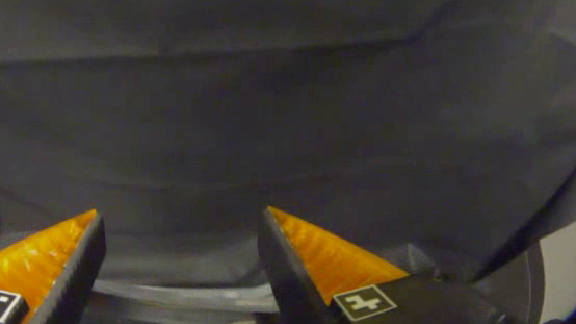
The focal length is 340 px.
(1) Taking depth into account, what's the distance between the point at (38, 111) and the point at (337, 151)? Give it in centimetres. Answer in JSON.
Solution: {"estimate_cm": 44.4}
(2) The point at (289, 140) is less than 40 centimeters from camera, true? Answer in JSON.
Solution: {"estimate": false}
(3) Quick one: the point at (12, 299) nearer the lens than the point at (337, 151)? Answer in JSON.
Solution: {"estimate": true}
